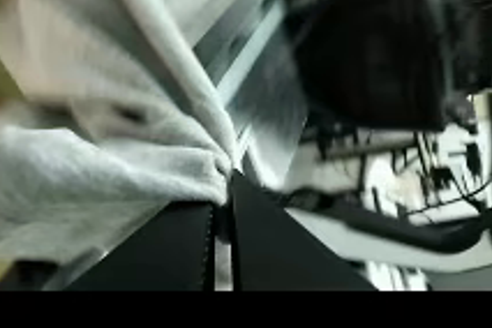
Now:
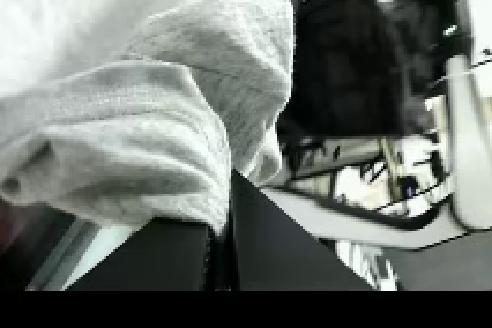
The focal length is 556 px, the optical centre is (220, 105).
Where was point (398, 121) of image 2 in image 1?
[436, 115]
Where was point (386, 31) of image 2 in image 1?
[431, 19]
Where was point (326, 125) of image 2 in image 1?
[360, 114]
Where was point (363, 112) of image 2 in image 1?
[399, 102]
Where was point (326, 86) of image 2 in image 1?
[362, 73]
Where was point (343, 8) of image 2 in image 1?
out of view
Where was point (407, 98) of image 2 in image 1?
[448, 92]
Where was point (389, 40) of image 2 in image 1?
[433, 29]
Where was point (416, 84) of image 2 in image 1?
[459, 75]
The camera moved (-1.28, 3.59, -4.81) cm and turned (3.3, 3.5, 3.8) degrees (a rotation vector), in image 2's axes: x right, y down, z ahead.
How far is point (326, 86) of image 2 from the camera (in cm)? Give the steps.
Match in image 1: (362, 73)
Lens distortion: small
With the camera's turn undone = (362, 73) rotated by (-3.3, -3.5, -3.8) degrees = (325, 97)
Shift in y = 97 − 86 = 11 px
Pixels from centre = 97 − 105 = -8 px
Depth = (focal length × move down − pixels from centre × move ahead) / shift = (556 × 3.59 − (-8) × (-4.81)) / 11 = (1996.04 − 38.48) / 11 = 1957.56 / 11 = 178.0 cm
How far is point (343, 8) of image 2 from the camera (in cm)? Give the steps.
Match in image 1: out of view, so can't triangulate
Estimated depth ≈ 170.3 cm
